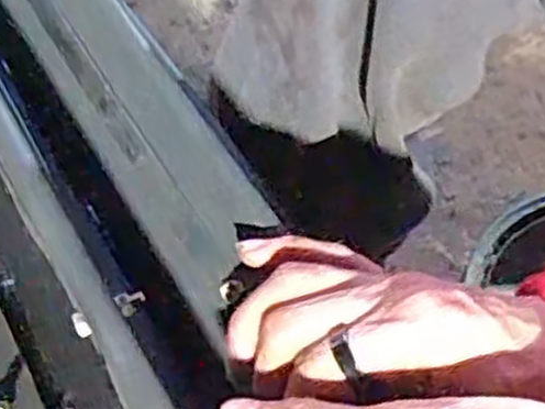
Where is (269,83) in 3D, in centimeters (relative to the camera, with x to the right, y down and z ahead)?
(-0.3, -7.2, 54.5)

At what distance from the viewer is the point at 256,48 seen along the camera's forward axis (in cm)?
54.8

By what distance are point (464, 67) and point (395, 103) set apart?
39mm

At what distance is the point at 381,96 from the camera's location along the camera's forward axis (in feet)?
1.590

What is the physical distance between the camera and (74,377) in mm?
379

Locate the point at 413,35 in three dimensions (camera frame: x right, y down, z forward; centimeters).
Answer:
(6.9, -8.3, 46.5)

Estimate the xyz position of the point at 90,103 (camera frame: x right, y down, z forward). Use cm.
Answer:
(-9.0, -5.0, 43.3)

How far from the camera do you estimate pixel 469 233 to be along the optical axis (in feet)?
2.525

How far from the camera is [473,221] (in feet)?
2.526

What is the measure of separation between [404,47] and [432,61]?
0.059ft

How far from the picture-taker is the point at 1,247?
42.1cm

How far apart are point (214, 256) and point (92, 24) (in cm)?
14.9

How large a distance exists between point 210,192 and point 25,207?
83 mm

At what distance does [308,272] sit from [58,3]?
9.06 inches

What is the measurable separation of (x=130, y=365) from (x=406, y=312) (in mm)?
92

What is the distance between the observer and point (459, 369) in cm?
27.5

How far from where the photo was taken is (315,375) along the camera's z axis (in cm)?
28.8

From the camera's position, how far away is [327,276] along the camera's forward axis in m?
0.315
